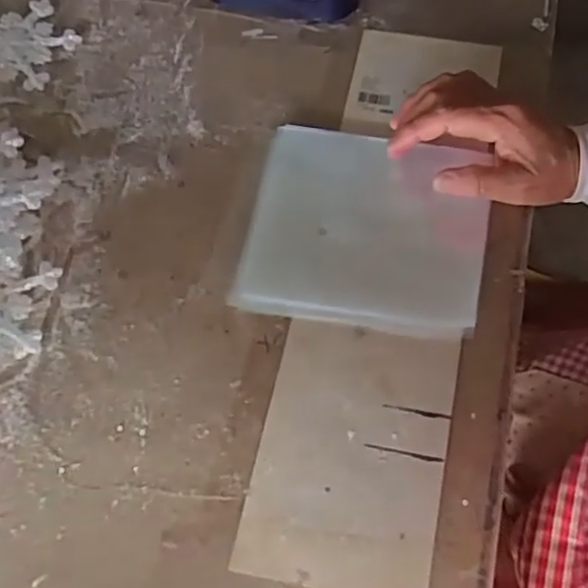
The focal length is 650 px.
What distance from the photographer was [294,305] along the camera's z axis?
453mm

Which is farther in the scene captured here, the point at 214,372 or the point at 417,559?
the point at 214,372

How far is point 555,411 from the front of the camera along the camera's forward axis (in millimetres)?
542

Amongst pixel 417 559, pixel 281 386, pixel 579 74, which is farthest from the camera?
pixel 579 74

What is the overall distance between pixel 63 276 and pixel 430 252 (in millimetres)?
259

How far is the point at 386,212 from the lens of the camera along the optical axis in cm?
47.6

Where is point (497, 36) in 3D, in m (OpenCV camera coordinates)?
(0.178, -0.225, 0.536)

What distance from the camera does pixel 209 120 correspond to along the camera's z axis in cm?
52.0

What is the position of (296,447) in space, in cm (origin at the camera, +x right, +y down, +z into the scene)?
(0.4, 9.5, 42.5)

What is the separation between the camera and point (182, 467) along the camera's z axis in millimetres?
432

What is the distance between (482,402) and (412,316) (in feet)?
0.236

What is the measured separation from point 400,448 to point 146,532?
159 millimetres

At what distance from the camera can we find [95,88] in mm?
550

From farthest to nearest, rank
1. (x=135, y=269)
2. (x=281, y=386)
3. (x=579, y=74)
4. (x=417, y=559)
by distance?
(x=579, y=74)
(x=135, y=269)
(x=281, y=386)
(x=417, y=559)

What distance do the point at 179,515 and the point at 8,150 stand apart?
285 millimetres

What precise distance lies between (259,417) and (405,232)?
0.162m

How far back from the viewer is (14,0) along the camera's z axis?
59.0 centimetres

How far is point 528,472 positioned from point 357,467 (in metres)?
0.206

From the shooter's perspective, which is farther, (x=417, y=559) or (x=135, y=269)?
(x=135, y=269)

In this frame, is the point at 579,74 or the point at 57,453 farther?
the point at 579,74

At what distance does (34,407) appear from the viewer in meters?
0.459

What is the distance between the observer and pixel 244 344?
1.485 ft

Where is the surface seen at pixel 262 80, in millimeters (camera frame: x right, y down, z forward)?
(-26, -176, 530)
